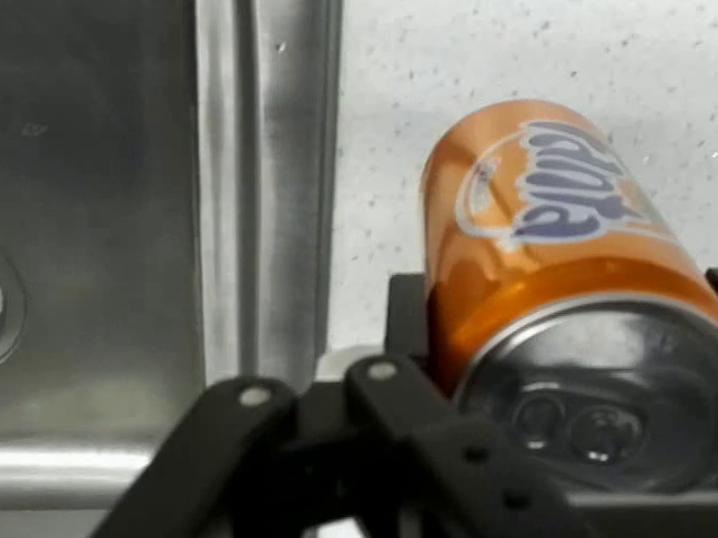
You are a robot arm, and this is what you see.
Prompt: Need to know if the spot at pixel x=491, y=365 is further from the camera than the spot at pixel x=203, y=444.
Response: Yes

Prompt: i need the depth for the spot at pixel x=455, y=284
Round it.
Response: 15 centimeters

Prompt: Which of these two is further from the camera: the spot at pixel x=407, y=119, the spot at pixel x=700, y=277?
Response: The spot at pixel x=407, y=119

